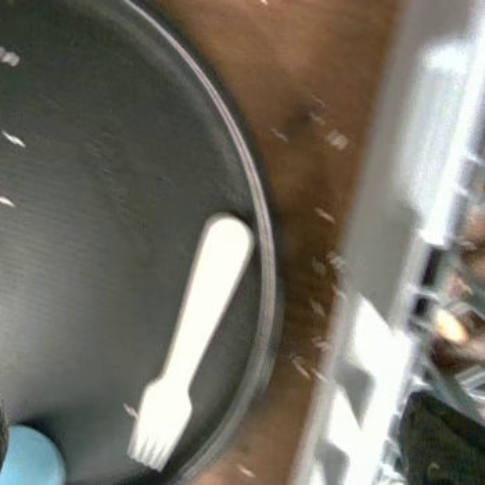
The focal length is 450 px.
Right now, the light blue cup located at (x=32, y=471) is 250mm from the gripper tips.
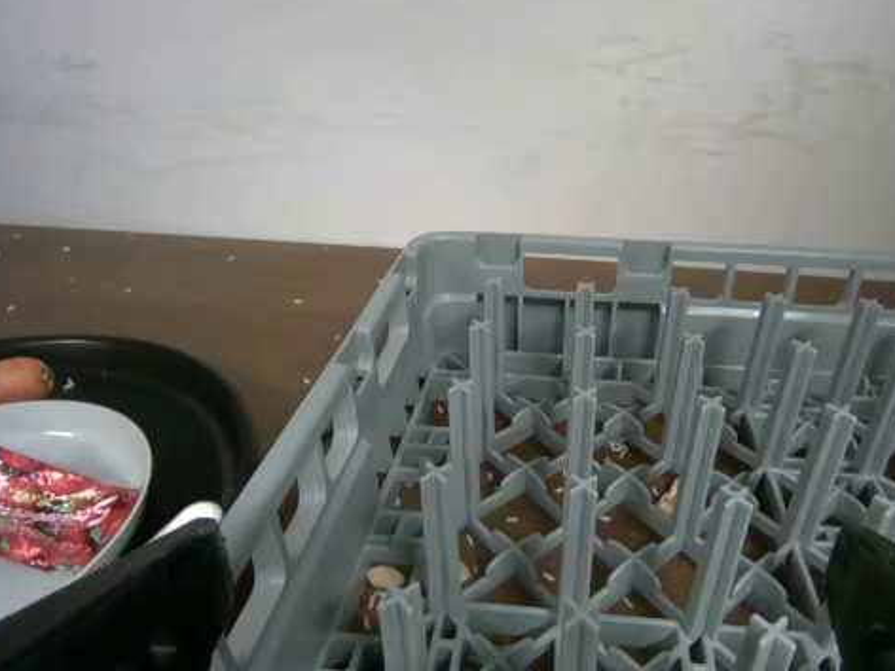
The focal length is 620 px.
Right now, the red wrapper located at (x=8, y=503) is 323mm from the gripper tips.
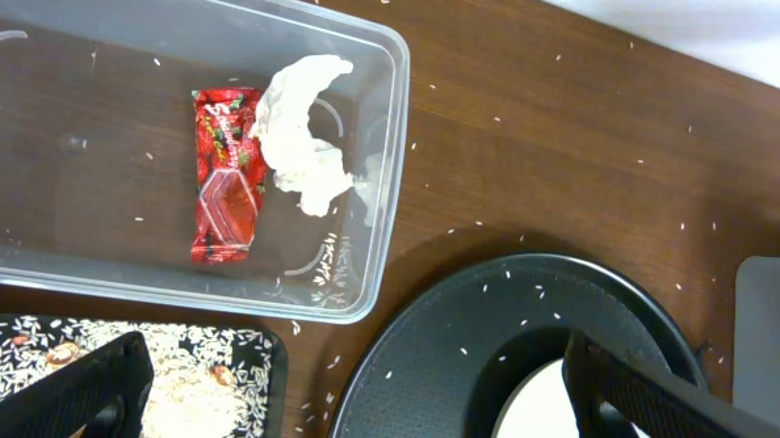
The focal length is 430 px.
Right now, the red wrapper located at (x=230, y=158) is 260mm from the gripper tips.
